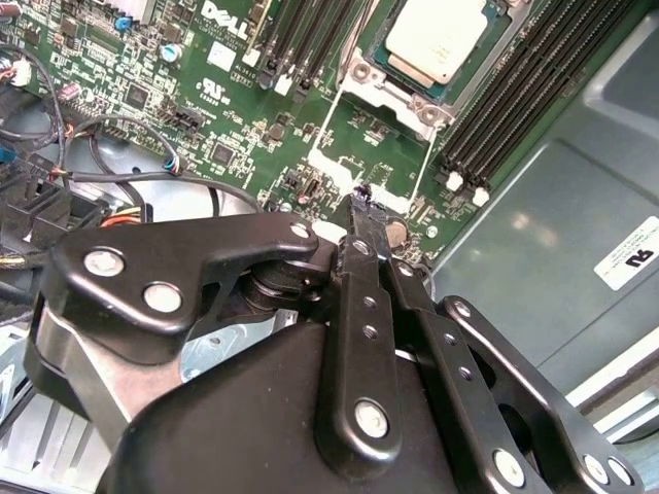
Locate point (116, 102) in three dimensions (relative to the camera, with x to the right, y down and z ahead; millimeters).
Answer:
(-127, -85, 242)

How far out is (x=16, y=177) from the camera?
0.21 m

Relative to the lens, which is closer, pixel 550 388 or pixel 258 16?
pixel 550 388

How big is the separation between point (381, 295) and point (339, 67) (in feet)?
0.55

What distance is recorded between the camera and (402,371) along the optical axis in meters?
0.09

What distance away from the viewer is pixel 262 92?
0.778ft

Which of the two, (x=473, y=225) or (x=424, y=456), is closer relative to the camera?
(x=424, y=456)

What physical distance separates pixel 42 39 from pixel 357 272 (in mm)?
237

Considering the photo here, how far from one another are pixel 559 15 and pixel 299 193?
0.17 metres

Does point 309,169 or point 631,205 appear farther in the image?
point 309,169

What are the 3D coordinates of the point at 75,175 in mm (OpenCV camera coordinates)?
(-152, -42, 243)

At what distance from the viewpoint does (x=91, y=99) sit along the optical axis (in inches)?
9.48

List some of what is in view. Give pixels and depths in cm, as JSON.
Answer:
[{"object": "cpu cover", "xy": [435, 39], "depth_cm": 21.3}]

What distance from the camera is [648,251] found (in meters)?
0.15

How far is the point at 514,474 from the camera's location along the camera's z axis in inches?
2.55

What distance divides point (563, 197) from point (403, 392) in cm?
17.4

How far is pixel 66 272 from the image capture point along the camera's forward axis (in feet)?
0.21

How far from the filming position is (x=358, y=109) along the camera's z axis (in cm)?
24.1
